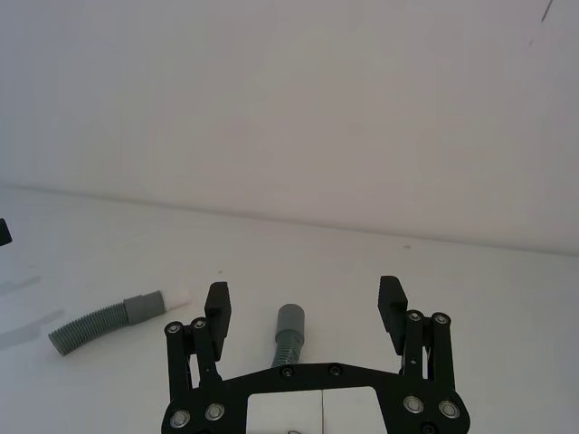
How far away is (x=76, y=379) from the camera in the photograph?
1.022 feet

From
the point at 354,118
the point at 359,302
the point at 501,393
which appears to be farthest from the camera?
the point at 354,118

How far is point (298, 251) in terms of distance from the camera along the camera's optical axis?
50.9cm

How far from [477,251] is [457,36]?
0.968 ft

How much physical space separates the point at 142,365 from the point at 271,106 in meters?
0.373

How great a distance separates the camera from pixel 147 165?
0.613 metres

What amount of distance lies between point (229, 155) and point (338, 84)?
203 mm

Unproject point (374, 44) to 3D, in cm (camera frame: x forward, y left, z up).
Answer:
(45.2, -10.7, 22.1)

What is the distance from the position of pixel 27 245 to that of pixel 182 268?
0.235 metres

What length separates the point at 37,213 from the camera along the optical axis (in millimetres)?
578

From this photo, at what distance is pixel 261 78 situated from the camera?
50.1 centimetres

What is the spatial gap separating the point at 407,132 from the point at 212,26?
306 millimetres

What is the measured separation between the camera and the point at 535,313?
405 millimetres

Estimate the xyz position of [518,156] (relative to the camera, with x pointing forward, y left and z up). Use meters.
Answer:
(0.490, -0.317, 0.084)

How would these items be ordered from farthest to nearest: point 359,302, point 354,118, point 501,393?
point 354,118, point 359,302, point 501,393

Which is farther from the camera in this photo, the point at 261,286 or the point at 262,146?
the point at 262,146

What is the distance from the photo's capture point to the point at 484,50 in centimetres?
43.4

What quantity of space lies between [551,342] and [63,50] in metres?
0.745

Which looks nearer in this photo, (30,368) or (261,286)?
(30,368)

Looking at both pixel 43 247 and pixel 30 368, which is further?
pixel 43 247

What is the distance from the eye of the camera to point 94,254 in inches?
19.29

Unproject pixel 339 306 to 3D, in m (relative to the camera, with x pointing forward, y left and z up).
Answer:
(0.408, -0.056, -0.103)

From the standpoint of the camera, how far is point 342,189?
22.26 inches
